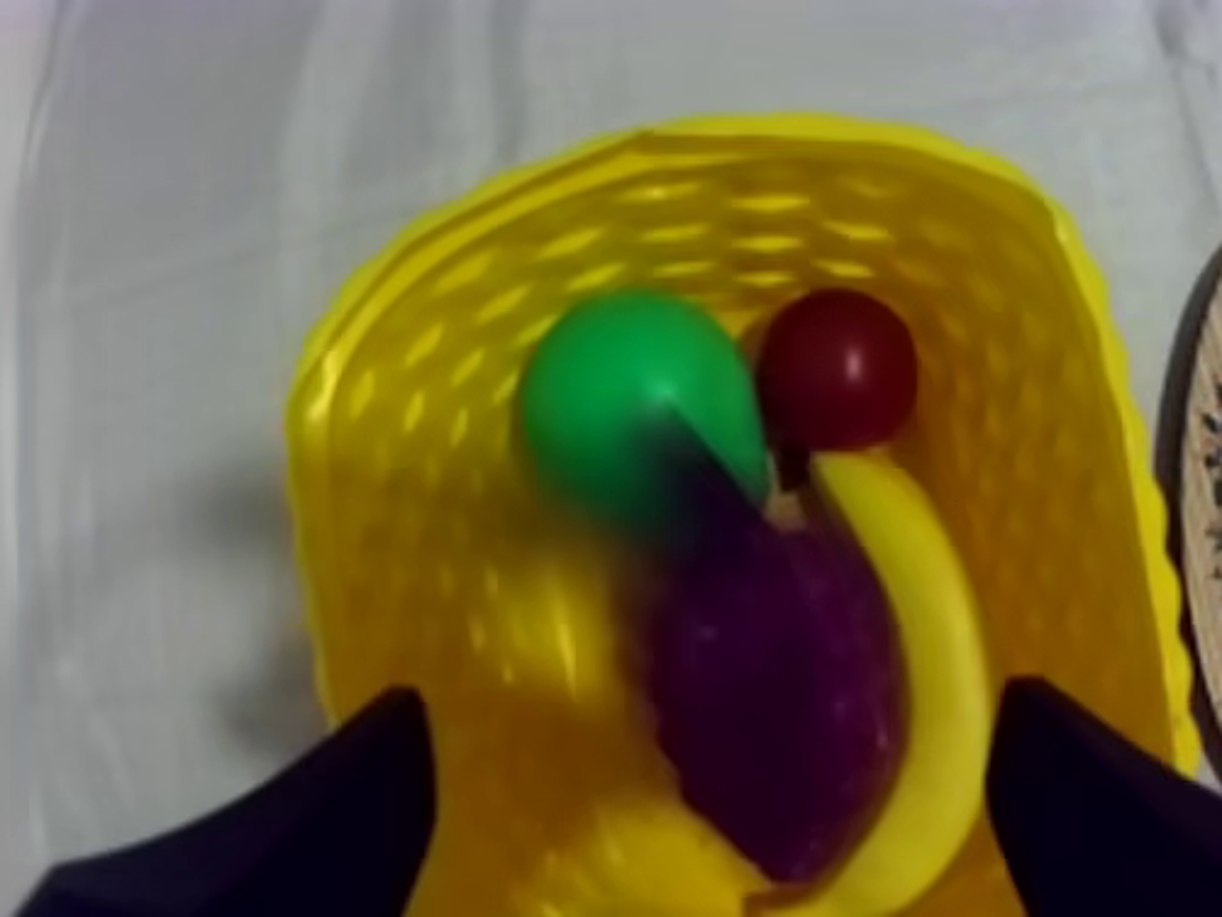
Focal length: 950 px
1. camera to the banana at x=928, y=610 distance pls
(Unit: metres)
about 0.258 m
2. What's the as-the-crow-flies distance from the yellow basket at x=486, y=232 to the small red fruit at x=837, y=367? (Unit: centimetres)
about 10.2 cm
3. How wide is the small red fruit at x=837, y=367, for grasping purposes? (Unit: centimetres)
about 4.6 cm
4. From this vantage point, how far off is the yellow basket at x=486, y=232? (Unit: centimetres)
about 21.5 cm
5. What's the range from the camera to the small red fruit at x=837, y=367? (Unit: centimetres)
about 25.7 cm
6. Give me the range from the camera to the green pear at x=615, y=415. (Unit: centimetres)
about 24.1 cm
